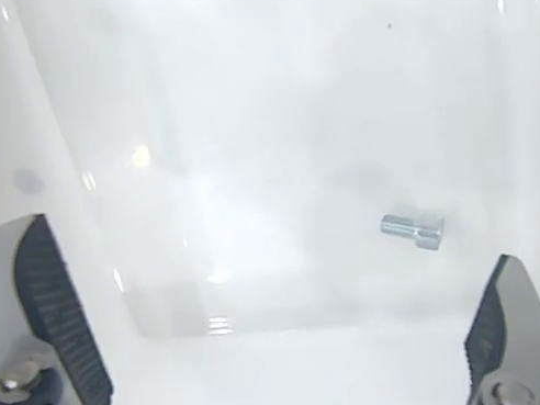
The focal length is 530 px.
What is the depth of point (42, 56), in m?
0.20
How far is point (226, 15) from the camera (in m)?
0.17
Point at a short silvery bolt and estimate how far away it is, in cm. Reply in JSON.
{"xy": [415, 228], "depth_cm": 18.7}
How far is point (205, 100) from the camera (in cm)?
18.9
